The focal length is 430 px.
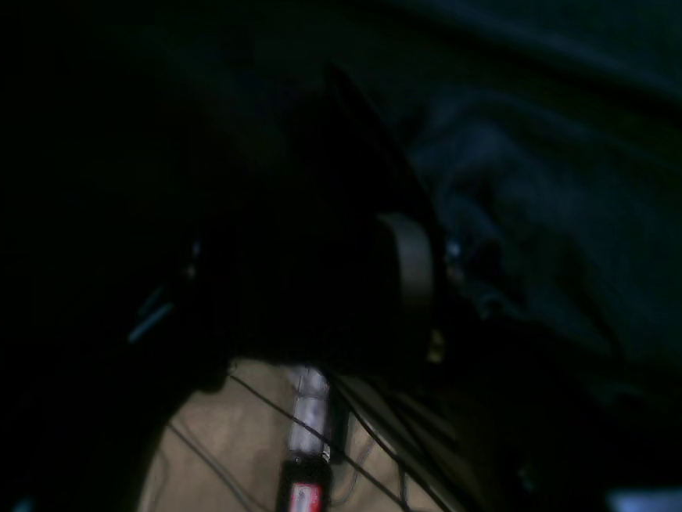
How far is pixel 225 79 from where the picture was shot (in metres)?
0.120

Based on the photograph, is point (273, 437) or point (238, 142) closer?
point (238, 142)

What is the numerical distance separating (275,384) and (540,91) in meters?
0.827

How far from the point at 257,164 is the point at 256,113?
0.016 metres

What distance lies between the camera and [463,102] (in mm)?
141

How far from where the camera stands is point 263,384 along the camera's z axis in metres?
0.875

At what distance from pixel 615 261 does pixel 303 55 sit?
0.126 meters

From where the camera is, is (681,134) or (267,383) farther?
(267,383)

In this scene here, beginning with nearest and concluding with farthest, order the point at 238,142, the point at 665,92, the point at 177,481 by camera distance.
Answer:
the point at 238,142 → the point at 665,92 → the point at 177,481

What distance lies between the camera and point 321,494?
0.829m

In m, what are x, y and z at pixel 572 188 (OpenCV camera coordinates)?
(0.078, -0.023, 0.149)

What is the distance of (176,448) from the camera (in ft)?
2.728

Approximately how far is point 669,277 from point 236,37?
0.554 ft

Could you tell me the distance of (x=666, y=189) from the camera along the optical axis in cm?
16.2

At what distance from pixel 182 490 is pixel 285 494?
0.700 feet

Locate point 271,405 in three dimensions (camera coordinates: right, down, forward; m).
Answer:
(-0.147, 0.314, 0.879)

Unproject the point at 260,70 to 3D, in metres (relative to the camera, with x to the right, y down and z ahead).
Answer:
(-0.024, -0.054, 0.123)

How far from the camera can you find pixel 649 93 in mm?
158

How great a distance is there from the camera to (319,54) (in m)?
0.128

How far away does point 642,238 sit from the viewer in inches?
6.17

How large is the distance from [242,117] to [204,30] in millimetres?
26

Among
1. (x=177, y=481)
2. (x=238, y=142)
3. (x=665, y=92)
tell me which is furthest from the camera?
(x=177, y=481)

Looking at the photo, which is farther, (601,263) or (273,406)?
(273,406)
